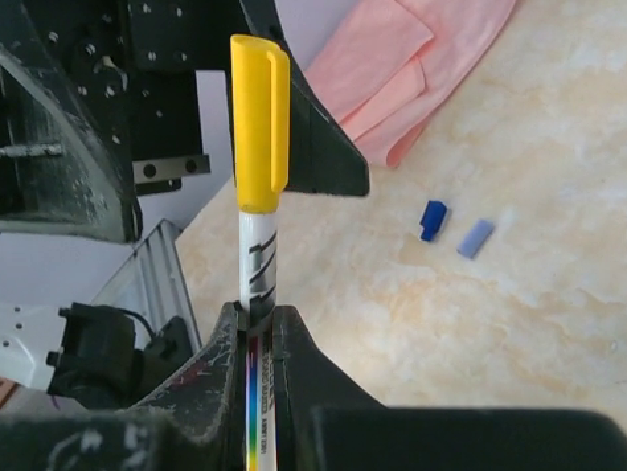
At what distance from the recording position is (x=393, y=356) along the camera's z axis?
15.82 inches

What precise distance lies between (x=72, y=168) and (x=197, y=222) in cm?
58.6

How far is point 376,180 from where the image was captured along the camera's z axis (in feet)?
1.677

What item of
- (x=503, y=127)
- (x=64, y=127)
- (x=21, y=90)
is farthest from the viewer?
(x=503, y=127)

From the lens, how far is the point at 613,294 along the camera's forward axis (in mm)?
321

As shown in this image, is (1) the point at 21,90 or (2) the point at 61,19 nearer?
(1) the point at 21,90

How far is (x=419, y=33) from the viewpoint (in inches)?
22.15

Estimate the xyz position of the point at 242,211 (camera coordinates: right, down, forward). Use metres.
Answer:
(-0.018, -0.006, 0.130)

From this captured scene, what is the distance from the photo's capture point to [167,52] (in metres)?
0.205

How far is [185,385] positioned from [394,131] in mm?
454

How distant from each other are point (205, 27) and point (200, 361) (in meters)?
0.163

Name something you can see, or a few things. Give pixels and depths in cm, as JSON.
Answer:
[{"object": "white pen", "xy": [258, 270], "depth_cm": 13.3}, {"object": "yellow cap", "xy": [258, 122], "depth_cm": 12.0}, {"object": "loose blue cap", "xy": [433, 218], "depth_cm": 42.6}, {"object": "pale lilac cap", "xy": [476, 237], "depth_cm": 39.5}]

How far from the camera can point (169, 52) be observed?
0.675 ft

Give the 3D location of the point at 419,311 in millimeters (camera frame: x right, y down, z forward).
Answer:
(82, 59, 406)

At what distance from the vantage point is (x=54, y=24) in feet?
0.599

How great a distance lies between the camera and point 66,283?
779mm

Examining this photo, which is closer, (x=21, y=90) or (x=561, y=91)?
(x=21, y=90)

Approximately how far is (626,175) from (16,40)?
0.358 meters
